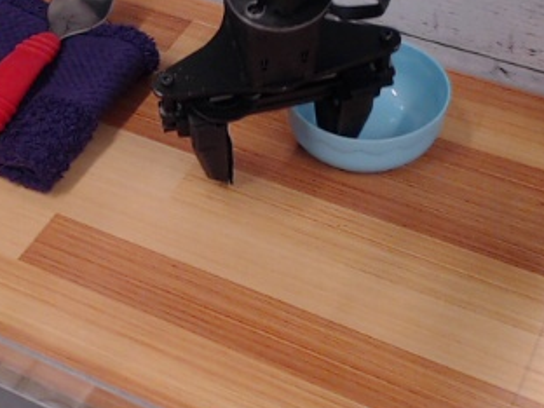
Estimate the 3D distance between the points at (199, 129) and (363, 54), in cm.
7.3
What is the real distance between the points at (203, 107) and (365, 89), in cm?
6.8
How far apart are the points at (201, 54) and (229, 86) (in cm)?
2.0
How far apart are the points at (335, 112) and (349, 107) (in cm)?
2.1
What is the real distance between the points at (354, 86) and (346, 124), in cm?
2.4
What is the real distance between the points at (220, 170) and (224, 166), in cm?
0.3
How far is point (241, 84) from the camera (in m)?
0.424
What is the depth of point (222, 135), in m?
0.442
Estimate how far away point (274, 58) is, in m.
0.410
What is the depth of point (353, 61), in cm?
42.9
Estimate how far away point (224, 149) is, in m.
0.452
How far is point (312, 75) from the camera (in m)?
0.426
